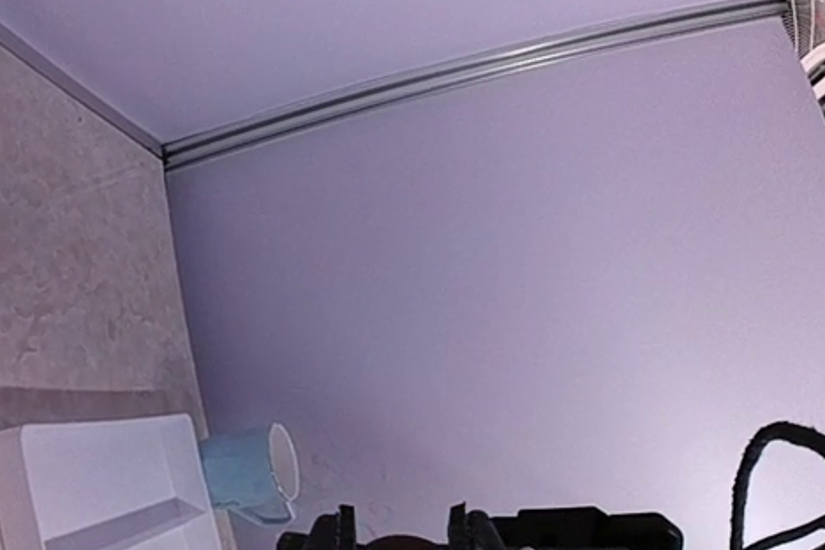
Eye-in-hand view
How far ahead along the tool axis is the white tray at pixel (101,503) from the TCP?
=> Approximately 231 millimeters
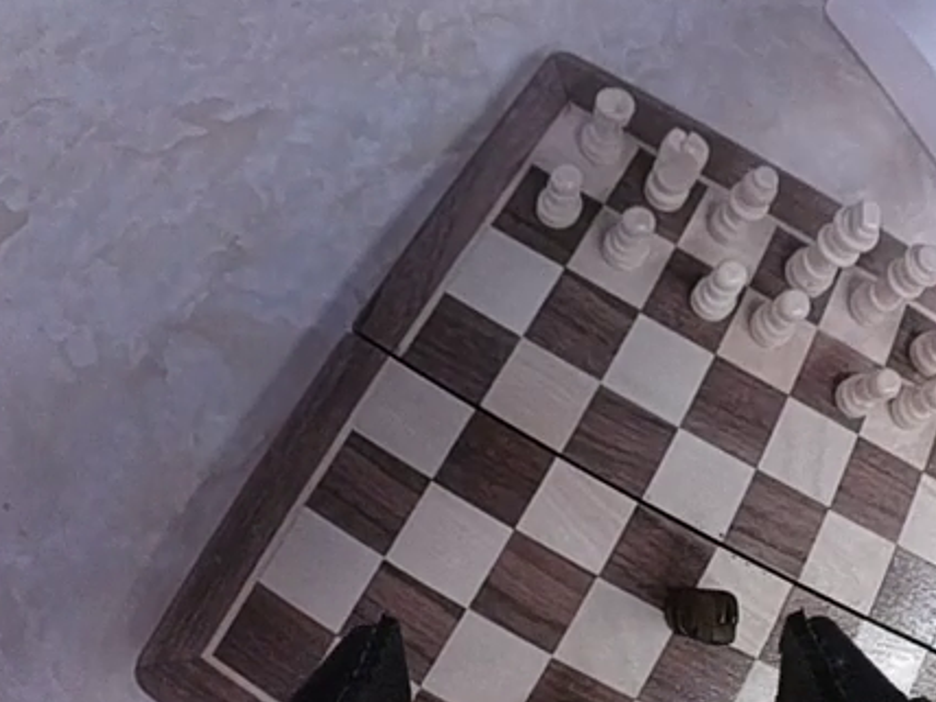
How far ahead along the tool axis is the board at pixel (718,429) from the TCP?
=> Approximately 146 millimeters
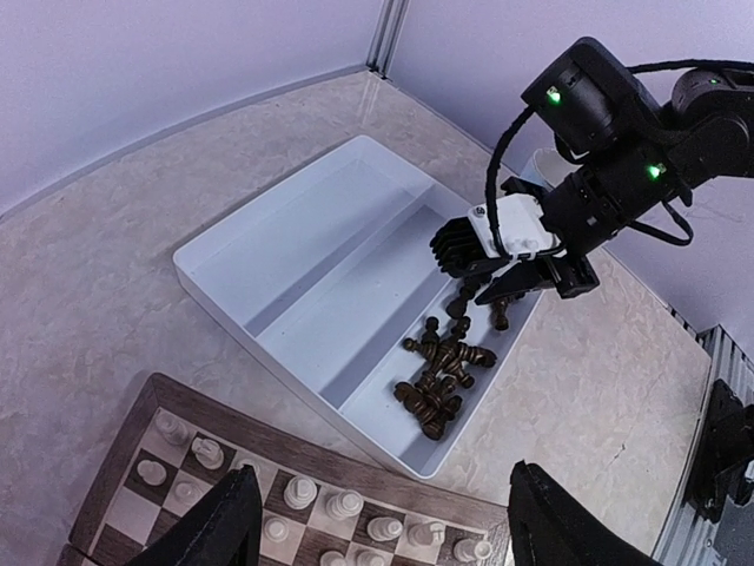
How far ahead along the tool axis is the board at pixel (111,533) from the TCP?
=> Approximately 44 millimeters
